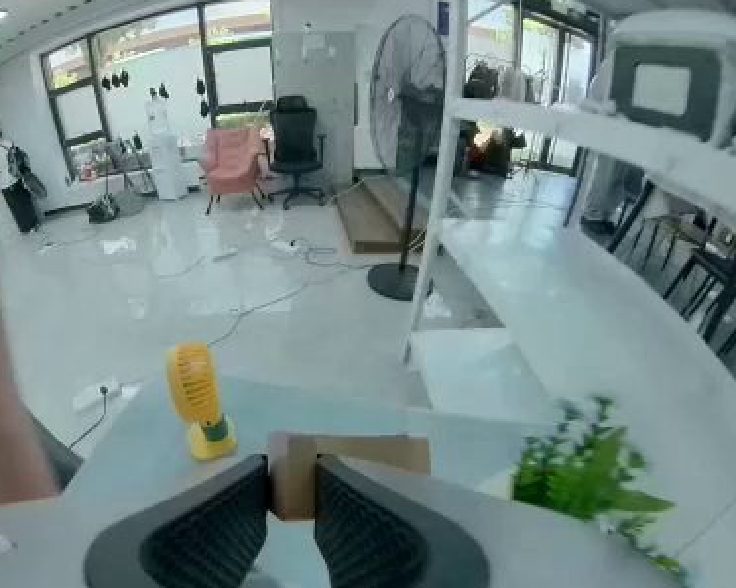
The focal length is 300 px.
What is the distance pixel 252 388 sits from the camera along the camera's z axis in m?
0.365

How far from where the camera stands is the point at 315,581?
0.660ft

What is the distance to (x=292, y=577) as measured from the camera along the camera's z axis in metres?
0.200

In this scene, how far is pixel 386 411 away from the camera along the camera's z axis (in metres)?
0.369

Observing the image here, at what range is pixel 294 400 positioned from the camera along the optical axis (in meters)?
0.362

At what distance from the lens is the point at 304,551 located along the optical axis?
0.222m

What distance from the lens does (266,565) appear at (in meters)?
0.203
